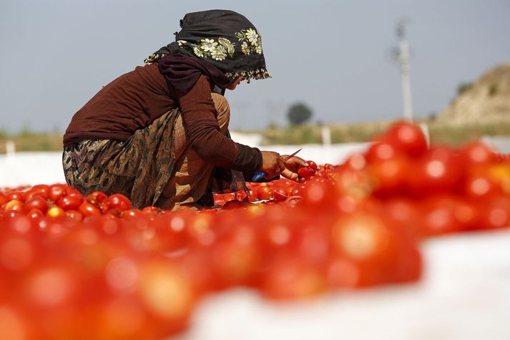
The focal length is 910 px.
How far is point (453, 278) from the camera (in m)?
1.970
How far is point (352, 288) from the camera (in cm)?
191.1
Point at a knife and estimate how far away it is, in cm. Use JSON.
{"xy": [265, 174], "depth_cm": 352.0}
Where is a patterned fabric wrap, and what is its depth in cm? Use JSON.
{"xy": [139, 166], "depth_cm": 357.3}
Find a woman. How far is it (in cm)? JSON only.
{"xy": [174, 122], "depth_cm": 356.4}
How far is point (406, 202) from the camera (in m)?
2.186
